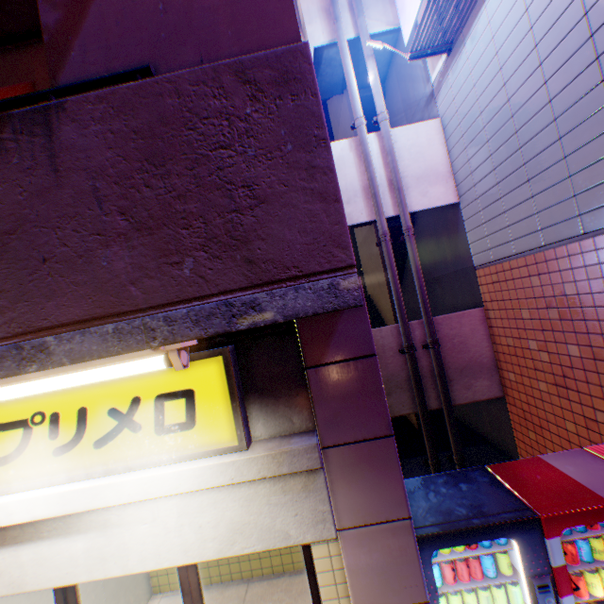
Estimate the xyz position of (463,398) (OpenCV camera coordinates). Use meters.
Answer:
(3.72, 2.22, 6.94)

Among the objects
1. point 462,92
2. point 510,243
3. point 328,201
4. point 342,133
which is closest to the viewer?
point 328,201

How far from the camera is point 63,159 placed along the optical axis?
1.41 metres

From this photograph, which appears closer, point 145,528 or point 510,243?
point 145,528

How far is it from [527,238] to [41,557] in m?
7.17

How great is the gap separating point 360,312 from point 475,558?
8.68ft

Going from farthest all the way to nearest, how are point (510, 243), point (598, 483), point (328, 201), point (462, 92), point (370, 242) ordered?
point (370, 242)
point (462, 92)
point (510, 243)
point (598, 483)
point (328, 201)

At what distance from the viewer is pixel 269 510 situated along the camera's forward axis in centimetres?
217

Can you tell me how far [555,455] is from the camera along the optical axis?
3439 mm

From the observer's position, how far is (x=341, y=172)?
7.30 metres

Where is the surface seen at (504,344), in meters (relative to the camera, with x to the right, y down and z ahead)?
(4.35, 0.92, 6.48)

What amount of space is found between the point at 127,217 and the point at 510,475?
4223mm

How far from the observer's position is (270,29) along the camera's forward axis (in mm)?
1516

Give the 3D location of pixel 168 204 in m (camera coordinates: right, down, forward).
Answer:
(-0.61, -0.44, 1.38)

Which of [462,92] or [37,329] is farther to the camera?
[462,92]

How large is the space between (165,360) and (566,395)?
627cm

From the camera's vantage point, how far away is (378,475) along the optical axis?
218cm

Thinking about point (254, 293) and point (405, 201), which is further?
point (405, 201)

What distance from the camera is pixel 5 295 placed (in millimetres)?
1394

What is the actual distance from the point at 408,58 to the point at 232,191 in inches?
282

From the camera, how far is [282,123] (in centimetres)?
137

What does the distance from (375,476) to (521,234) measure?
17.1ft

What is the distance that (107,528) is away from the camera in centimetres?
222
